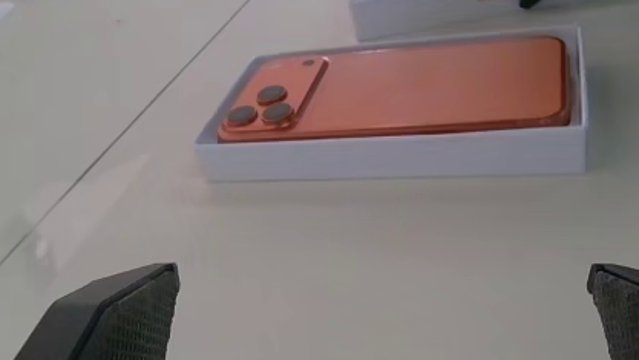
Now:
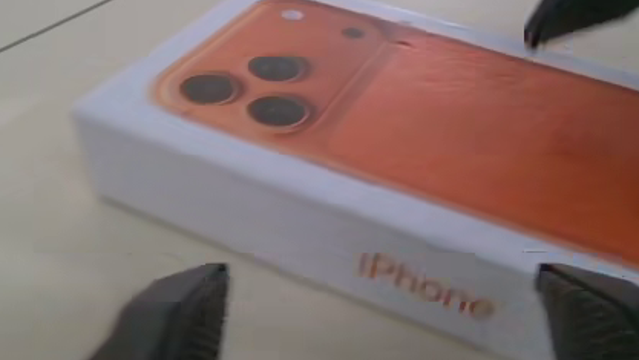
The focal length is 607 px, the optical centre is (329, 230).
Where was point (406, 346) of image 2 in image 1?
[385, 184]
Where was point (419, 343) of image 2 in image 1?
[391, 181]
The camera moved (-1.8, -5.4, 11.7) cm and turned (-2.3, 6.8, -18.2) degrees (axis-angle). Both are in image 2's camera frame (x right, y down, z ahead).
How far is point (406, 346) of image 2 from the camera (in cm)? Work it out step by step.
Same point in image 1: (385, 184)
Lens distortion: small
With the camera's turn undone = (385, 184) rotated by (2.3, -6.8, 18.2) degrees = (329, 169)
Parallax in y = 169 − 346 = -177 px
Pixels from centre = 169 − 230 = -61 px
Depth = (focal length × move down − pixels from centre × move ahead) / parallax = (607 × (-5.4) − (-61) × 11.7) / (-177) = (-3277.8 − (-713.7)) / (-177) = -2564.1 / (-177) = 14.5 cm
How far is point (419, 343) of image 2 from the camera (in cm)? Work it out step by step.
Same point in image 1: (391, 181)
Lens distortion: small
With the camera's turn undone = (391, 181) rotated by (2.3, -6.8, 18.2) degrees = (336, 168)
Parallax in y = 168 − 343 = -175 px
Pixels from centre = 168 − 230 = -62 px
Depth = (focal length × move down − pixels from centre × move ahead) / parallax = (607 × (-5.4) − (-62) × 11.7) / (-175) = (-3277.8 − (-725.4)) / (-175) = -2552.4 / (-175) = 14.6 cm
